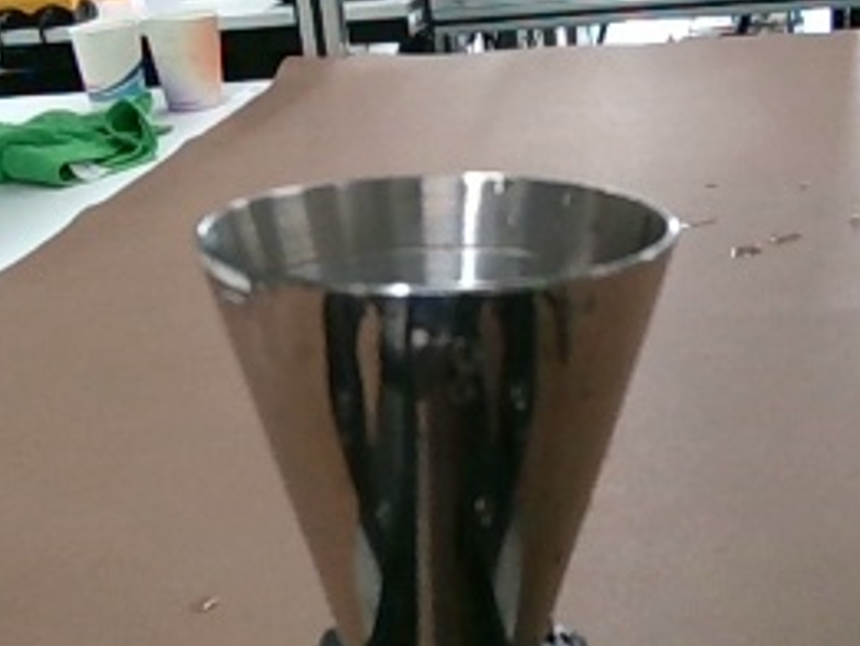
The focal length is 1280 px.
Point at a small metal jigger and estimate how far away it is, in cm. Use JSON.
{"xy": [436, 334], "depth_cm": 10.9}
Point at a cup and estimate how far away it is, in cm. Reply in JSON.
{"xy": [179, 37], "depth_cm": 120.0}
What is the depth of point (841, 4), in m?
1.827
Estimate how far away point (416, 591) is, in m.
0.124
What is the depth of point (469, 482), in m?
0.117
